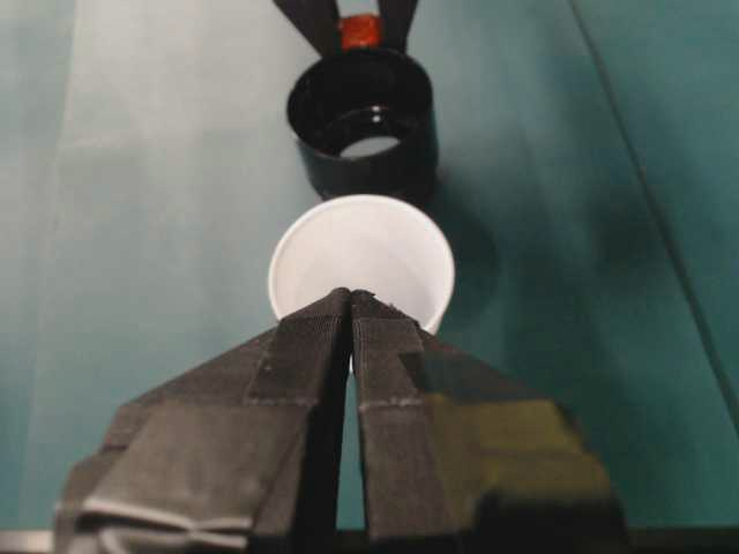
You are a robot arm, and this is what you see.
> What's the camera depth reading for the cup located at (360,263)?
344 mm
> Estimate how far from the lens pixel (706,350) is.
343 mm
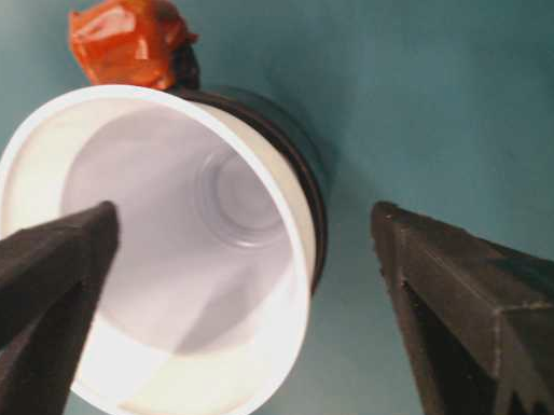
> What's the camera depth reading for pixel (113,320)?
179 mm
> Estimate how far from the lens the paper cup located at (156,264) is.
198 mm
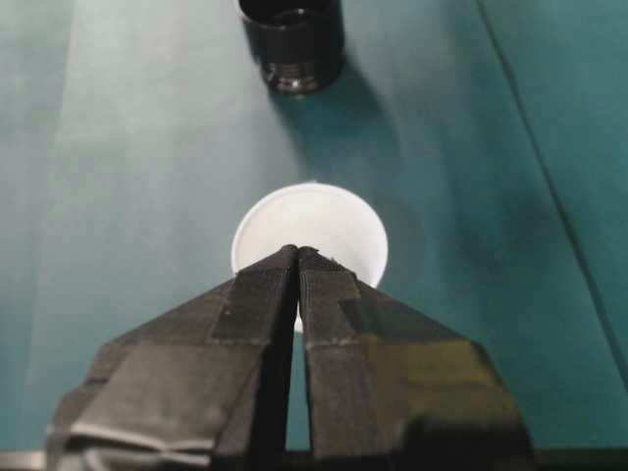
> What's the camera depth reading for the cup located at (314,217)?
336 mm
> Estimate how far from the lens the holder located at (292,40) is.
396 mm
